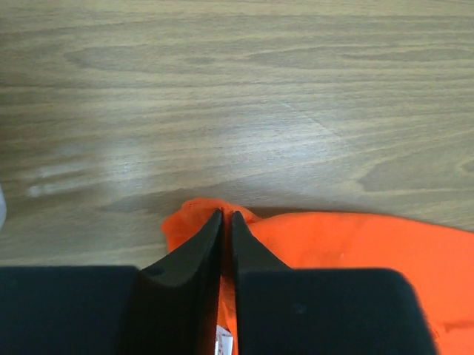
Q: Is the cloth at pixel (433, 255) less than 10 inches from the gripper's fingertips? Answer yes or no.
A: yes
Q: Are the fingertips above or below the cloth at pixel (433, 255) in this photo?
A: above
